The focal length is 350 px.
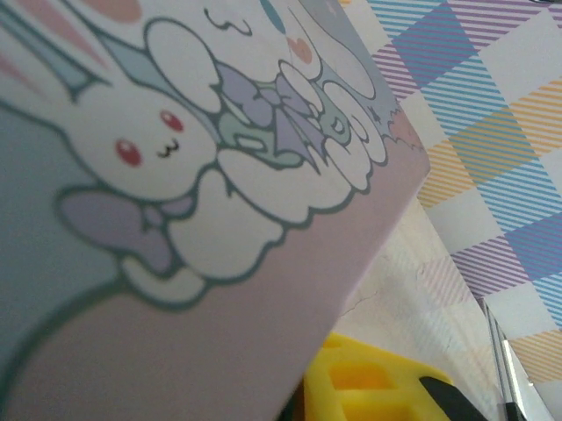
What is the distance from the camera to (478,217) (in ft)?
1.795

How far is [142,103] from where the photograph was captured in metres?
0.059

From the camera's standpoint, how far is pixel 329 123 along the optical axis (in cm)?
9.9

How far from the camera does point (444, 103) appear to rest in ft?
1.726

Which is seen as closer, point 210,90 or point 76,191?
point 76,191

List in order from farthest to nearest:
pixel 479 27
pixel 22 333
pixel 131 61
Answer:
1. pixel 479 27
2. pixel 131 61
3. pixel 22 333

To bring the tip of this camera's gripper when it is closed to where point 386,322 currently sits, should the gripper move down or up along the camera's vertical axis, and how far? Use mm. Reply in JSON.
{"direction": "down", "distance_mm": 41}

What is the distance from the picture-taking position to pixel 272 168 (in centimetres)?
7.4

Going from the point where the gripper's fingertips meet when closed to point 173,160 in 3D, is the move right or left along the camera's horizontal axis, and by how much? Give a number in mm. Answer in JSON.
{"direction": "left", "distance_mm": 18}

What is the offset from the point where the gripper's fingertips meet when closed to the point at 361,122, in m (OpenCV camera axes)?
(0.027, -0.064, 0.019)

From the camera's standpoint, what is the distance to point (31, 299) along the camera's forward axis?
0.127 feet

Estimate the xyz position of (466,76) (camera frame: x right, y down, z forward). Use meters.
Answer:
(0.282, -0.200, 0.505)

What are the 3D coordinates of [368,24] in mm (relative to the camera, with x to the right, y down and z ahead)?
(146, -296, 541)

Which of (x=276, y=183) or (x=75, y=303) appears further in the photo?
(x=276, y=183)

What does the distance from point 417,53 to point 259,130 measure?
1.794 feet

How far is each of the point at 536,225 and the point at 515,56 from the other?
0.250 m

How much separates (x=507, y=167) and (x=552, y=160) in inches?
2.18

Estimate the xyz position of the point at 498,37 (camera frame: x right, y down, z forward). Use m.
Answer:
(0.312, -0.245, 0.478)

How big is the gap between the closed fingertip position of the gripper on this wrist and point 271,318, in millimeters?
38

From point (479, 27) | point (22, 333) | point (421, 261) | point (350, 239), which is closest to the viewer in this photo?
point (22, 333)

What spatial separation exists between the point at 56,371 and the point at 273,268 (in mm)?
35

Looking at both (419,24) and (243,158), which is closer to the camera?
(243,158)

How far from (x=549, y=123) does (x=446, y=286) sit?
0.287 m

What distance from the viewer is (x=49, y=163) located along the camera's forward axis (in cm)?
4.6

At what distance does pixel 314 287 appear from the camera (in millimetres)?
68

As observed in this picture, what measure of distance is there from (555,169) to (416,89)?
228mm

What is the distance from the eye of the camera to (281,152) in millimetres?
78
